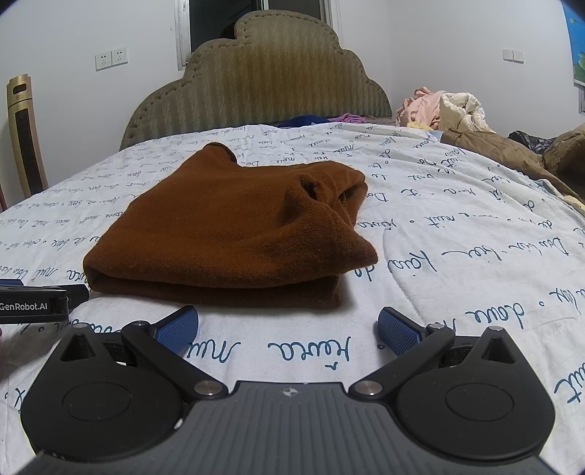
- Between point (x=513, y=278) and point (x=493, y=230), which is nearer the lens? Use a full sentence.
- Between point (x=493, y=230) and point (x=513, y=278), the one closer to the camera is point (x=513, y=278).
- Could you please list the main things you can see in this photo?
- I can see a black gripper, a folded brown cloth item, a bed with a patterned white sheet, a headboard, piles of fabric, a tall tower-shaped object and wall sockets or switches.
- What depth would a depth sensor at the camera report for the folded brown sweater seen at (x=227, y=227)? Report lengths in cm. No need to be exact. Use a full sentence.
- The camera's distance to the folded brown sweater seen at (x=227, y=227) comes out to 19 cm.
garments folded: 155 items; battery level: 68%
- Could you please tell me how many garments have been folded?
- 155 items
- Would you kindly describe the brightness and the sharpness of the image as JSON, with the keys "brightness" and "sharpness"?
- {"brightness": "bright", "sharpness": "mostly clear"}
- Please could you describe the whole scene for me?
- The camera looks across a bed covered with a white sheet that has a small dark pattern, towards a scalloped headboard against a pale wall. A folded brown cloth item lies on the bed in front of a black gripper. More fabric is piled towards the far side and the right of the bed.
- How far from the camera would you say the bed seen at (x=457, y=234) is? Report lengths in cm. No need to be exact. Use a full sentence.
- Measured from the camera, the bed seen at (x=457, y=234) is 21 cm away.
